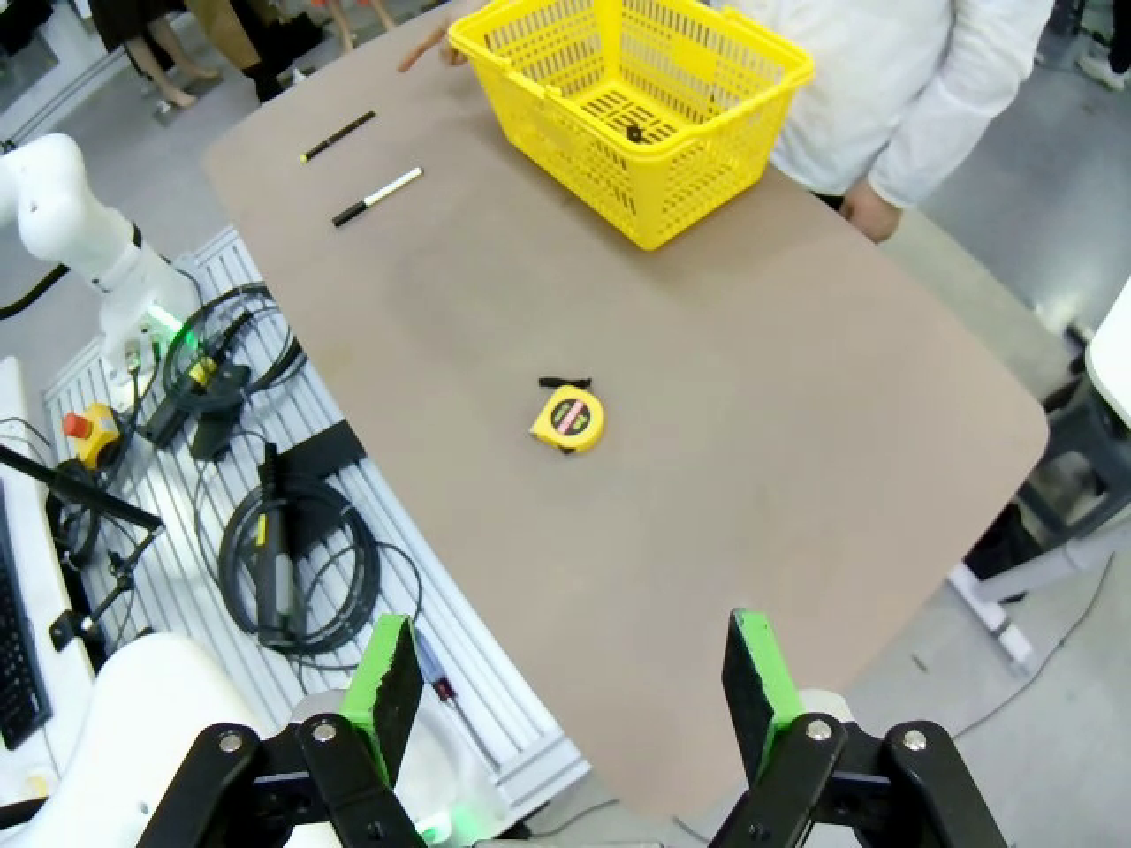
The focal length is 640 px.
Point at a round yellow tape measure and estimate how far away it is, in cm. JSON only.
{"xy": [571, 419], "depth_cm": 62.3}
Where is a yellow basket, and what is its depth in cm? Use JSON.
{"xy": [649, 105], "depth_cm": 78.3}
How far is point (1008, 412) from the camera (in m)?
0.526
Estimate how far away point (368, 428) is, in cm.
69.8
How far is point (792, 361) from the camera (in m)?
0.606
